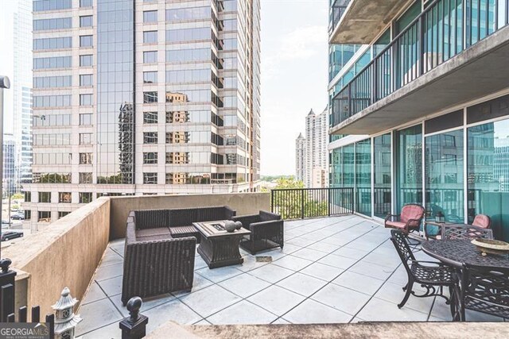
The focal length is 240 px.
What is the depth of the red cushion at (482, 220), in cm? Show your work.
Opposite edges: (471, 223), (490, 223)
Actual size ≈ 30.7 cm
Size in pixels = 490 - 471 = 19 px
Distance from the camera = focal length · actual size / size in pixels = 240 · 30.7 / 19 = 387.8 cm
